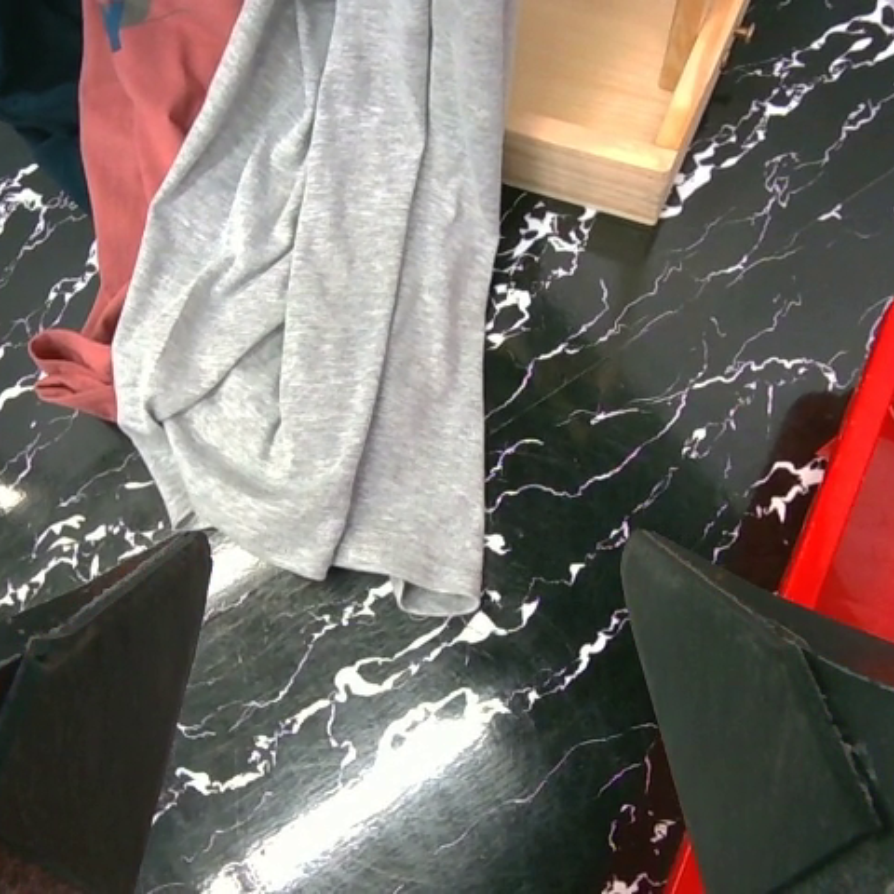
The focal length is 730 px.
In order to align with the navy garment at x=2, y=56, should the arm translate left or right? left
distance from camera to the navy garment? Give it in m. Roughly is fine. 0.40
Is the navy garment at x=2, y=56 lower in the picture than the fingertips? no
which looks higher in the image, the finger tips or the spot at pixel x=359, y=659 the finger tips
